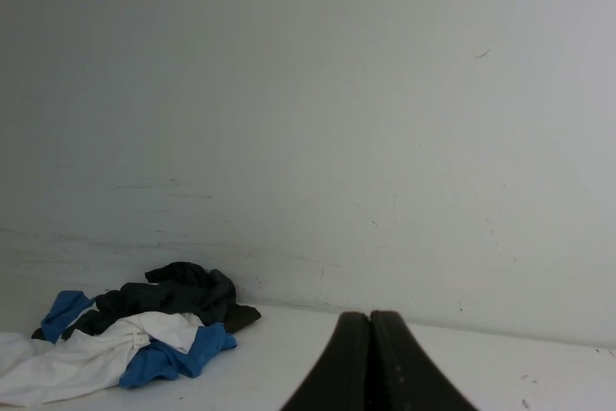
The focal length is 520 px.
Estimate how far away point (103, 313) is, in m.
0.854
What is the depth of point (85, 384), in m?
0.752
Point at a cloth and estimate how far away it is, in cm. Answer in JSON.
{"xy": [158, 361], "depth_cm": 77.5}
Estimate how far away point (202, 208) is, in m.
1.026
